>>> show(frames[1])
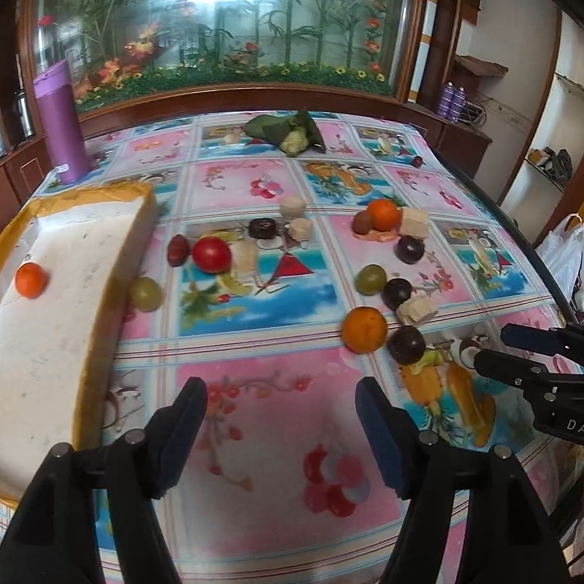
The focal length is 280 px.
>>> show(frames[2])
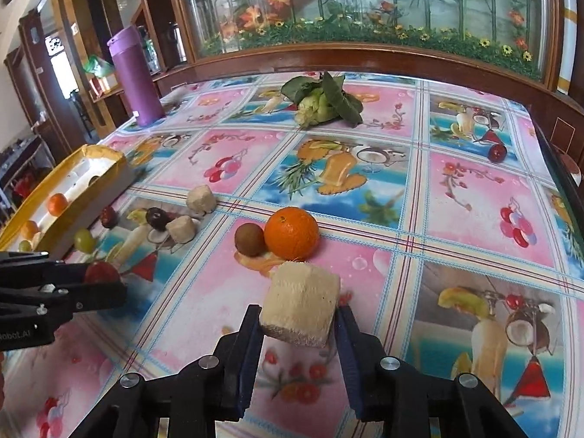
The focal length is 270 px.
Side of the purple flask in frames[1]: right.
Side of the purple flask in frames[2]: left.
